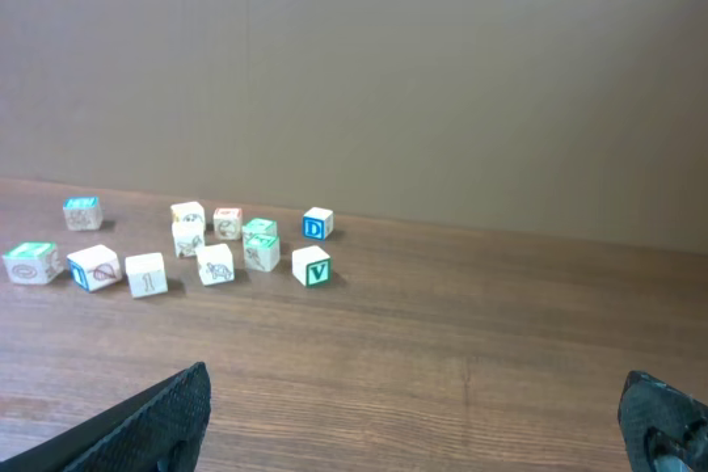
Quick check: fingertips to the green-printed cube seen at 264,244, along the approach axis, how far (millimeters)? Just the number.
335
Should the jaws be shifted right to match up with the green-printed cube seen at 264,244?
no
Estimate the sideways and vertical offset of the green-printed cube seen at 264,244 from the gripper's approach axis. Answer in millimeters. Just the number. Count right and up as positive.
-164, -127
